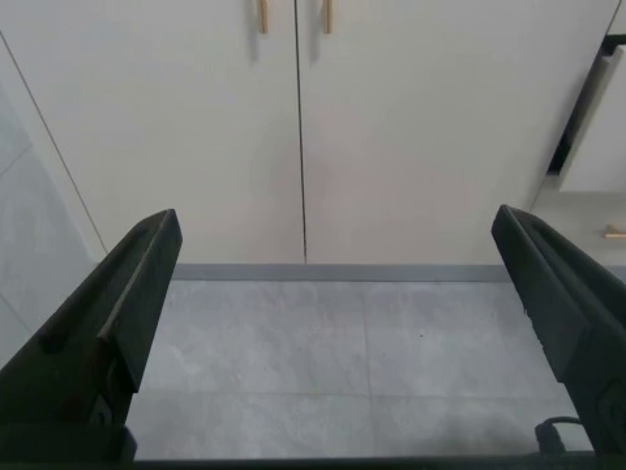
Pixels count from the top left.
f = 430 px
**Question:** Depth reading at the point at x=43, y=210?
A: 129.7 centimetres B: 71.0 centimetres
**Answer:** B

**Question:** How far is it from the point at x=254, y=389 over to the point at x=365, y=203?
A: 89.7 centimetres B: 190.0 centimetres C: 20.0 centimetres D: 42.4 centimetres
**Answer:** D

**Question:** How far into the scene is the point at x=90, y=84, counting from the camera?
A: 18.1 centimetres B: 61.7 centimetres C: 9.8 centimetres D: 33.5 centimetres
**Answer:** B

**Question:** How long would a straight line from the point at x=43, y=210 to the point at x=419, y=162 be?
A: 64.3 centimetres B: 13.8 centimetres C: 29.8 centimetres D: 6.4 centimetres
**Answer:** A

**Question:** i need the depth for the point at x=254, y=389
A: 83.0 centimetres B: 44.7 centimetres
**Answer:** A

